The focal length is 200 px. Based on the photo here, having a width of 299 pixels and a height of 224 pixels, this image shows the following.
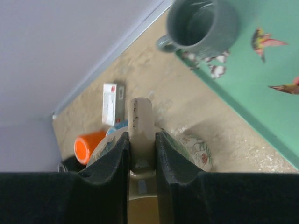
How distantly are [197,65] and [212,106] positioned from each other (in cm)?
8.6

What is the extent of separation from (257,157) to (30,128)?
836 mm

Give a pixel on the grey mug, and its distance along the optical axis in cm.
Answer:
[201, 21], 37.5 cm

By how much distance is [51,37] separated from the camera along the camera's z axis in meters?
0.435

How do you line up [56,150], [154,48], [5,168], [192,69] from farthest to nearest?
1. [56,150]
2. [5,168]
3. [154,48]
4. [192,69]

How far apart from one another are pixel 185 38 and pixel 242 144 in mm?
218

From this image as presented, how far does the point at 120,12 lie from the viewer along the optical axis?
44.2cm

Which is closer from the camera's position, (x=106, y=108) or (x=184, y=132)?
(x=184, y=132)

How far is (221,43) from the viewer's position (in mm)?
336

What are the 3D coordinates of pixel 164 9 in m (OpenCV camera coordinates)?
(0.034, -0.228, 0.455)

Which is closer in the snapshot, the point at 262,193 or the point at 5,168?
the point at 262,193

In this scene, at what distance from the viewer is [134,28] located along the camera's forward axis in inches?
20.18

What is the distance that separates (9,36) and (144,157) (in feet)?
1.365

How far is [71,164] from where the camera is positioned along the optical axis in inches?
23.47

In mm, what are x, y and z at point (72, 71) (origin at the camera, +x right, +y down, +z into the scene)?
(-230, -120, 600)

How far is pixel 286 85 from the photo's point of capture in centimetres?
31.6

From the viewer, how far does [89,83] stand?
66.2 cm

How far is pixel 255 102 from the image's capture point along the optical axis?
1.137 ft
